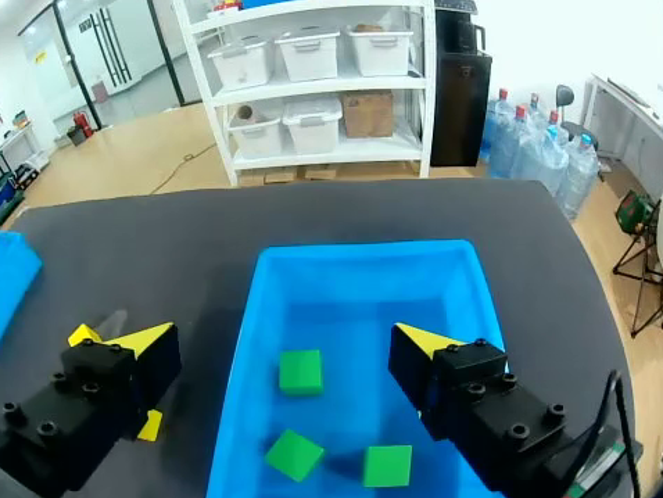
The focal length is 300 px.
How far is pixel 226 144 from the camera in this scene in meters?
1.468

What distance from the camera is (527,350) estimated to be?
218 mm

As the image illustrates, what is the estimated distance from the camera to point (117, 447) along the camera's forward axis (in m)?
0.169

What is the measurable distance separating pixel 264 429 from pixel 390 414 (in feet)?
0.315

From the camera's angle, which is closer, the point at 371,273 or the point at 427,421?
the point at 427,421

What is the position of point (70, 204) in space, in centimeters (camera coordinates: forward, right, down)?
(43.9, -55.8, -8.5)

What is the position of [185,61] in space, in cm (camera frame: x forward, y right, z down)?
(242.8, -155.3, -204.7)

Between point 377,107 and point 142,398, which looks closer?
point 142,398

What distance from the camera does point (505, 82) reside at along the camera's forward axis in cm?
134.2

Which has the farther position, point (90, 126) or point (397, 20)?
point (90, 126)

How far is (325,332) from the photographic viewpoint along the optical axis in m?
0.250

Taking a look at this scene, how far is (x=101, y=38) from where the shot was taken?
195.3 centimetres

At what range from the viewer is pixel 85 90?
2.378 metres

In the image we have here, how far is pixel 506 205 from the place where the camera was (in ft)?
1.119

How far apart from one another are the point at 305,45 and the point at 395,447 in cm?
138.5

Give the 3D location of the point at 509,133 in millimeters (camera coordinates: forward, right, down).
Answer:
(1180, 906, -541)

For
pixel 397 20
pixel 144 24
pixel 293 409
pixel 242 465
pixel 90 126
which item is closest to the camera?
pixel 242 465

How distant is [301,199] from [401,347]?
11.48 inches

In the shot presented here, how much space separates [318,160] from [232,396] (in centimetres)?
145.5

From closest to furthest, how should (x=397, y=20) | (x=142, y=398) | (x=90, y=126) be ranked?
(x=142, y=398)
(x=397, y=20)
(x=90, y=126)

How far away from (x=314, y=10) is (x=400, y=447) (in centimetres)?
184.5

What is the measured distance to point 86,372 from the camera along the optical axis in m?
0.060

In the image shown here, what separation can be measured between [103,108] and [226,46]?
2890 millimetres
